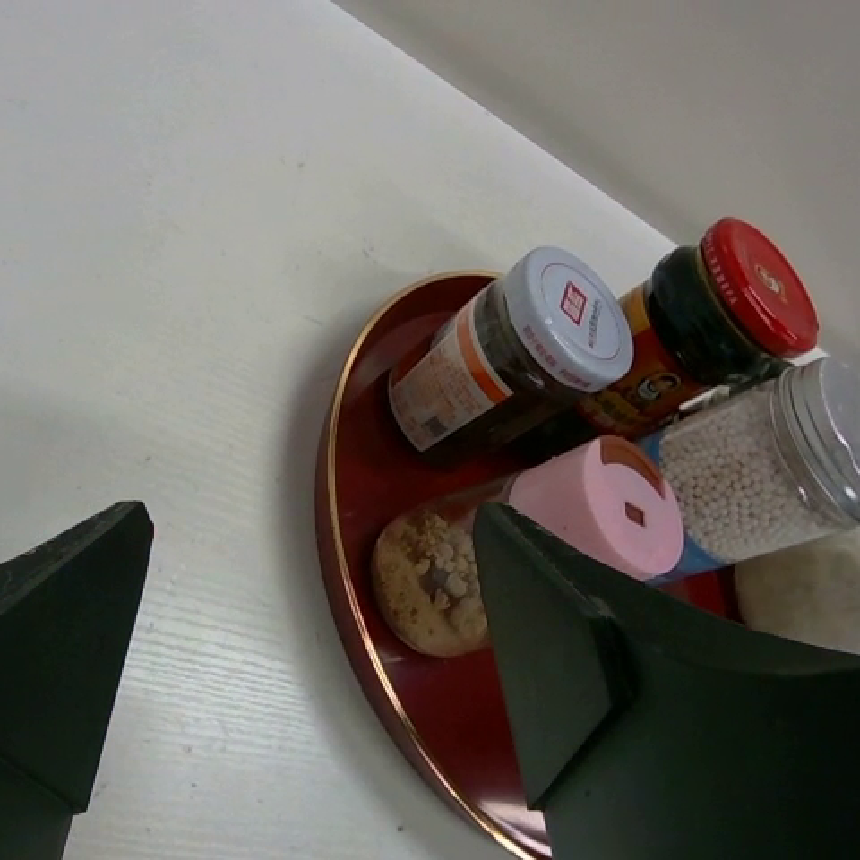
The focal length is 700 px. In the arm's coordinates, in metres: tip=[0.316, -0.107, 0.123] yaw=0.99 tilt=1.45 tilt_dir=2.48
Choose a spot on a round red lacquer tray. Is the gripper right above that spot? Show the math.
Round red lacquer tray: pixel (438, 706)
Where the gripper would land: (133, 637)
Offset right in the image ~ 0.123 m
Offset up in the image ~ -0.011 m
Image right, in the arm's axes = (cos(yaw), sin(yaw)) = (cos(0.99), sin(0.99)) = (0.549, 0.836)
Image up, in the arm's axes = (-sin(yaw), cos(yaw)) = (-0.836, 0.549)
Move = offset right * image right + offset up * image up = 0.123 * (0.549, 0.836) + (-0.011) * (-0.836, 0.549) = (0.077, 0.097) m
Goal = tip + move = (0.316, -0.107) + (0.077, 0.097) = (0.393, -0.010) m
Length of the move = sqrt(0.077**2 + 0.097**2) = 0.124 m
Lined up (within 0.02 m)? 0.124 >= 0.02, so no
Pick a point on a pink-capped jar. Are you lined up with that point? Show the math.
Pink-capped jar: pixel (601, 497)
Where the gripper would land: (133, 637)
Offset right in the image ~ 0.101 m
Offset up in the image ~ 0.030 m
Image right, in the arm's axes = (cos(yaw), sin(yaw)) = (cos(0.99), sin(0.99)) = (0.549, 0.836)
Image up, in the arm's axes = (-sin(yaw), cos(yaw)) = (-0.836, 0.549)
Move = offset right * image right + offset up * image up = 0.101 * (0.549, 0.836) + 0.030 * (-0.836, 0.549) = (0.030, 0.101) m
Goal = tip + move = (0.316, -0.107) + (0.030, 0.101) = (0.346, -0.006) m
Length of the move = sqrt(0.030**2 + 0.101**2) = 0.105 m
Lined up (within 0.02 m)? 0.105 >= 0.02, so no
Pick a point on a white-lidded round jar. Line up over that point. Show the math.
White-lidded round jar: pixel (796, 461)
Where the gripper would land: (133, 637)
Offset right in the image ~ 0.167 m
Offset up in the image ~ 0.048 m
Image right, in the arm's axes = (cos(yaw), sin(yaw)) = (cos(0.99), sin(0.99)) = (0.549, 0.836)
Image up, in the arm's axes = (-sin(yaw), cos(yaw)) = (-0.836, 0.549)
Move = offset right * image right + offset up * image up = 0.167 * (0.549, 0.836) + 0.048 * (-0.836, 0.549) = (0.052, 0.166) m
Goal = tip + move = (0.316, -0.107) + (0.052, 0.166) = (0.368, 0.059) m
Length of the move = sqrt(0.052**2 + 0.166**2) = 0.174 m
Lined up already (within 0.02 m)? 0.174 >= 0.02, so no
